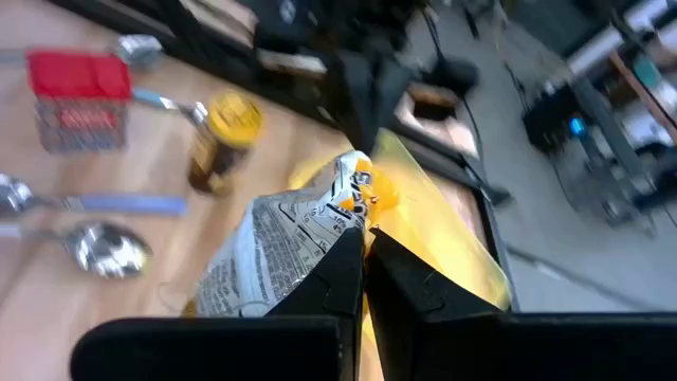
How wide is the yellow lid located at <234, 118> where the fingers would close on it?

4.4cm

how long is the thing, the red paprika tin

8.6cm

